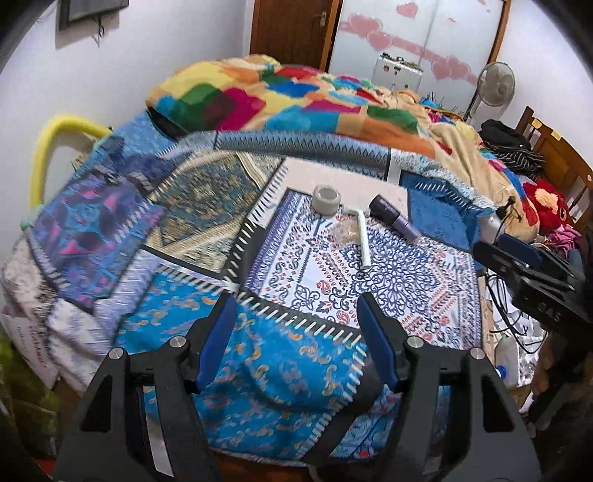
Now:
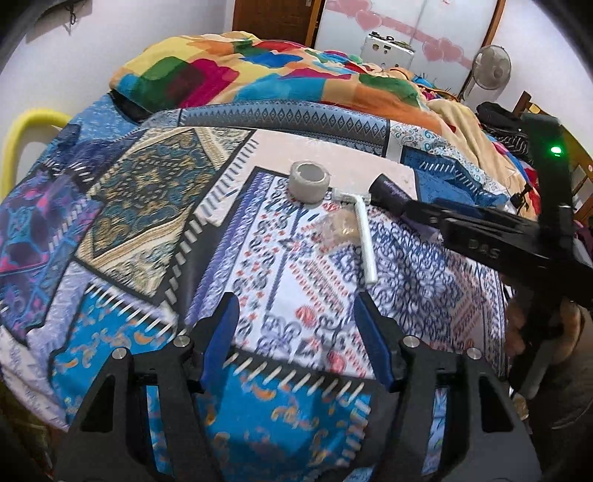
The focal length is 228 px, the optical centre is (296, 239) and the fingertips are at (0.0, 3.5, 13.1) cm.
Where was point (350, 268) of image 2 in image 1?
[353, 259]
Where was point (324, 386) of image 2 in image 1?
[335, 333]
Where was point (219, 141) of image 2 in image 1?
[258, 166]
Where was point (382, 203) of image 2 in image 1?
[379, 216]
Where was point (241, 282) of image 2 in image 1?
[281, 264]
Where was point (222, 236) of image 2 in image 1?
[267, 235]
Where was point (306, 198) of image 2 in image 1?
[324, 211]
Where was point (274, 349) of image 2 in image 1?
[302, 307]
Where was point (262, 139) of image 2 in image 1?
[290, 166]
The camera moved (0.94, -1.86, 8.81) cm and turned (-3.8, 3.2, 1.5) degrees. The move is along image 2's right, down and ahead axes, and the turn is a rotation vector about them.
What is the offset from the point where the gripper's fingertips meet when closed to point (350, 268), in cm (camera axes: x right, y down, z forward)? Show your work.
Match in image 1: (353, 259)
Lens distortion: small
With the camera's turn undone = (353, 259) rotated by (3.8, -3.2, -1.5) degrees = (340, 242)
Shift in y = 242 - 268 = -26 px
Pixels from centre = 242 - 239 = 3 px
Depth = (focal length * move down - pixels from centre * move ahead) / shift = (228 * (-1.86) - 3 * 8.81) / (-26) = (-424.08 - 26.43) / (-26) = -450.51 / (-26) = 17.3 cm
Right of the camera = (x - centre x) * depth / focal length = (350 - 296) * 17.3 / 228 = 4.1 cm
Down from the camera = (y - centre y) * depth / focal length = (268 - 239) * 17.3 / 228 = 2.2 cm
From the fingertips = (right, down, depth) - fingertips = (4.1, 2.2, 17.3) - (0.0, 3.5, 13.1) = (4.1, -1.3, 4.2) cm
Between the fingers? no
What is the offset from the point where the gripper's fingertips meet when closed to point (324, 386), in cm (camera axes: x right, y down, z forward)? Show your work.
Match in image 1: (335, 333)
Lens distortion: too large to triangulate
Estimated depth ≈ 12.5 cm
Right of the camera ≈ 1.8 cm
Down from the camera ≈ 9.6 cm
From the fingertips = (right, down, depth) - fingertips = (1.8, 9.6, 12.5) - (0.0, 3.5, 13.1) = (1.8, 6.1, -0.6) cm
Between the fingers? no
